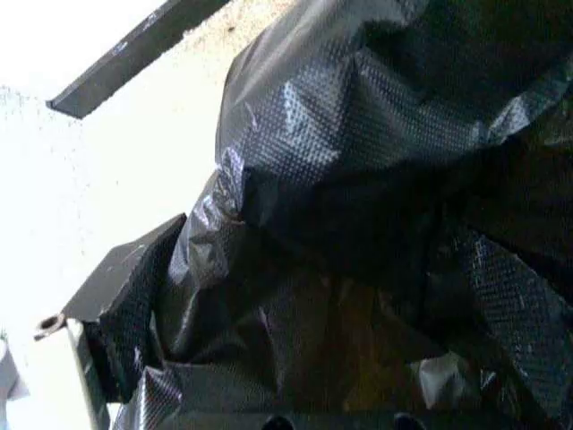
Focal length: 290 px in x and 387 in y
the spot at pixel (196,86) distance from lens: 42.6 cm
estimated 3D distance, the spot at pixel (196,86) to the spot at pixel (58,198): 37.3 cm
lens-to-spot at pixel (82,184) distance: 54.0 cm
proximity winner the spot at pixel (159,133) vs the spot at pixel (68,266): the spot at pixel (159,133)
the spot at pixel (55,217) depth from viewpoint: 57.4 cm
